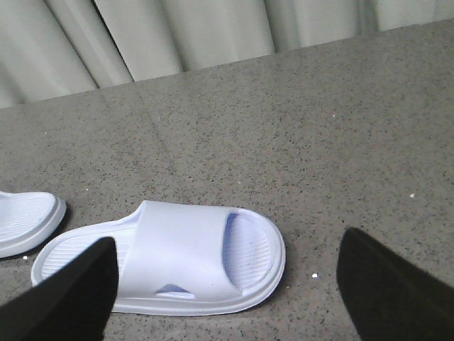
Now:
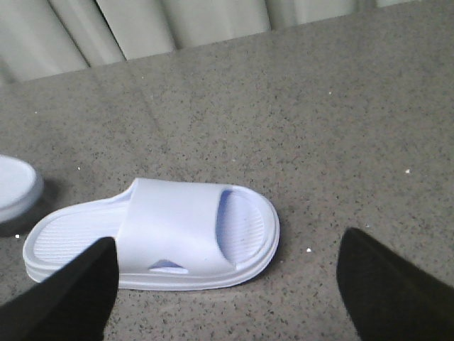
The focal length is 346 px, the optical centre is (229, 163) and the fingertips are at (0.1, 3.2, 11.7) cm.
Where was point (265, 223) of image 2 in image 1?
[271, 247]
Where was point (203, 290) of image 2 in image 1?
[210, 316]
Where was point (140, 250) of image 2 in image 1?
[148, 274]
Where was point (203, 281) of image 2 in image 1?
[209, 307]
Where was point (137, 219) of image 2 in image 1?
[145, 242]
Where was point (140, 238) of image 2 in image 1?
[147, 261]
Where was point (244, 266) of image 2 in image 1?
[250, 291]
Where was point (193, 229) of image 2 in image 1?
[199, 253]
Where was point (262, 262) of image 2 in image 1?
[268, 287]
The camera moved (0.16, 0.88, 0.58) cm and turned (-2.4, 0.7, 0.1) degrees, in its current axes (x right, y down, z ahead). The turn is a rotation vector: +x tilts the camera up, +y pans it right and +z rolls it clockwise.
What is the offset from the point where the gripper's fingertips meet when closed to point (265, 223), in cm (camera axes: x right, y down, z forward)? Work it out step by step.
In image 1: (271, 247)
Lens distortion: small
With the camera's turn undone = (271, 247) rotated by (2.4, -0.7, -0.1) degrees = (266, 232)
Shift in y = 232 - 223 = 9 px, too small to triangulate
Depth ≈ 28.5 cm
Right of the camera = (x - centre x) * depth / focal length = (265 - 229) * 28.5 / 346 = 3.0 cm
Down from the camera = (y - centre y) * depth / focal length = (223 - 163) * 28.5 / 346 = 4.9 cm
From the fingertips = (right, down, depth) - fingertips = (3.0, 4.9, 28.5) - (0.1, 3.2, 11.7) = (2.9, 1.7, 16.8) cm
Between the fingers? no
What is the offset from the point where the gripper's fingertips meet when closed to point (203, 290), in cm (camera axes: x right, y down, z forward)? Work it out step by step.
In image 1: (210, 316)
Lens distortion: small
With the camera's turn undone = (210, 316) rotated by (2.4, -0.7, -0.1) degrees = (206, 299)
Shift in y = 299 - 290 = 9 px, too small to triangulate
Depth ≈ 28.5 cm
Right of the camera = (x - centre x) * depth / focal length = (203 - 229) * 28.5 / 346 = -2.1 cm
Down from the camera = (y - centre y) * depth / focal length = (290 - 163) * 28.5 / 346 = 10.5 cm
From the fingertips = (right, down, depth) - fingertips = (-2.1, 10.5, 28.5) - (0.1, 3.2, 11.7) = (-2.2, 7.3, 16.8) cm
Between the fingers? no
